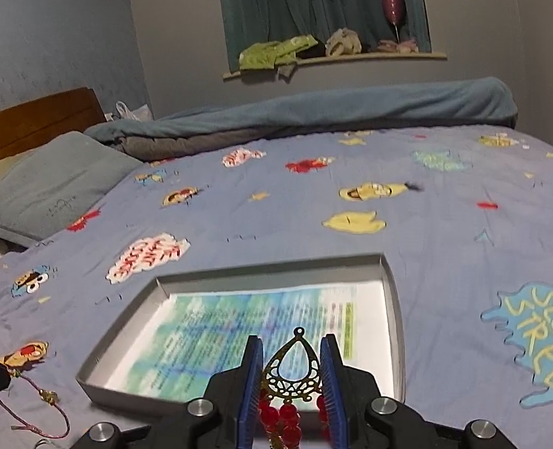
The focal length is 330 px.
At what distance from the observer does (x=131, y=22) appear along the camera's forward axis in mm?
2071

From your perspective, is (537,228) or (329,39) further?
(329,39)

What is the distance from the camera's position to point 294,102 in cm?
121.5

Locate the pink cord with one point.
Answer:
(29,412)

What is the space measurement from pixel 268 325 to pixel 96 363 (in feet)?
0.628

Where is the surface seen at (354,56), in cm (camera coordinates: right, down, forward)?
(53.7, -121.9, 206.1)

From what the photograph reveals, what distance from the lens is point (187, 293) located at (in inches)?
16.00

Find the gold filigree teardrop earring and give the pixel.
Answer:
(293, 370)

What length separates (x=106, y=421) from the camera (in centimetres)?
23.5

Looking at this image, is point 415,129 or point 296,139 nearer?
point 415,129

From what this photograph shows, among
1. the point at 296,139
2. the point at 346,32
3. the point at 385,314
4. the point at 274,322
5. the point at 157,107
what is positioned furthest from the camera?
the point at 157,107

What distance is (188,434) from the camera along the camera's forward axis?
60 millimetres

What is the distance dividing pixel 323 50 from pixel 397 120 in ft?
4.739

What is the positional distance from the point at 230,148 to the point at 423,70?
165.8cm

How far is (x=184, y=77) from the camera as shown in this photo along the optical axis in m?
2.299

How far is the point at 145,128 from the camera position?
1.352m

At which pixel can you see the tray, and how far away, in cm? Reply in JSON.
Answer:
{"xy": [240, 281], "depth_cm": 38.3}

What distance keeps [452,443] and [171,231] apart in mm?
628

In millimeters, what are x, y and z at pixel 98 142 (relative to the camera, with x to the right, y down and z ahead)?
(-866, -426, 1392)

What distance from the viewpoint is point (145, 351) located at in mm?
321
